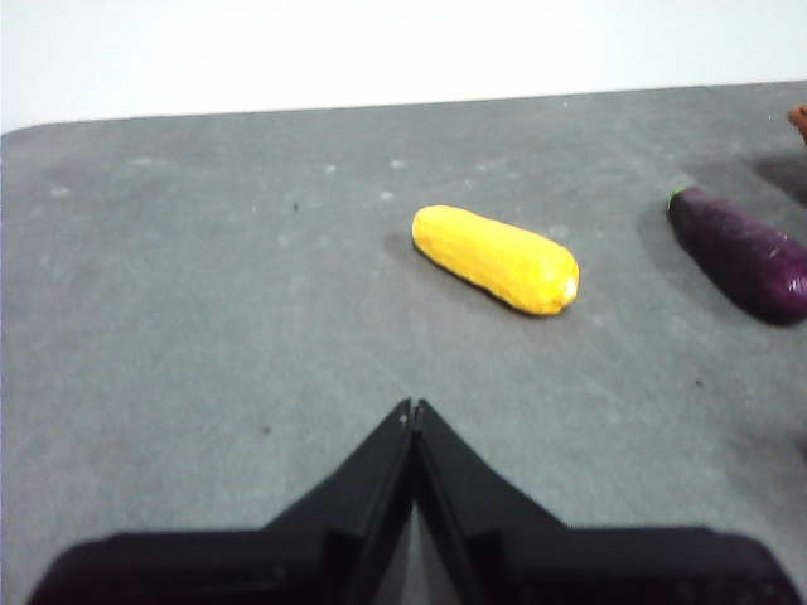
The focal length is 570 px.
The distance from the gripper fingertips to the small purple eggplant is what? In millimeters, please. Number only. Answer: 297
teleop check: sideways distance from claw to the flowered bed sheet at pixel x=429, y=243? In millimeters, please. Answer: not visible
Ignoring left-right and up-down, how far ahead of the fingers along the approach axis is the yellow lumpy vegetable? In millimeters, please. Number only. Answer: 219
